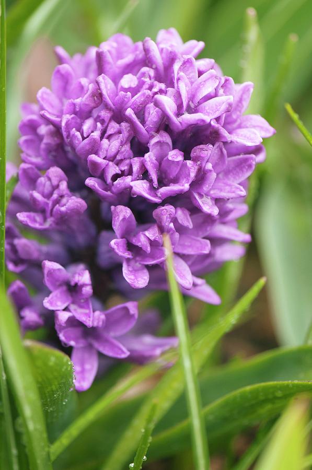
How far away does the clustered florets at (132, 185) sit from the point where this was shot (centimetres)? 25.0 centimetres
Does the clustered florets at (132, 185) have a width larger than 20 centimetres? no
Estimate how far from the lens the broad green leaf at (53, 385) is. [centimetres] 25.2 centimetres
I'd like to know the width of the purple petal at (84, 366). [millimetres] 8 millimetres
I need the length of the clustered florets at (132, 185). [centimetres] 11.7 centimetres
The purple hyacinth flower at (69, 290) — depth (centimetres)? 27.1 centimetres
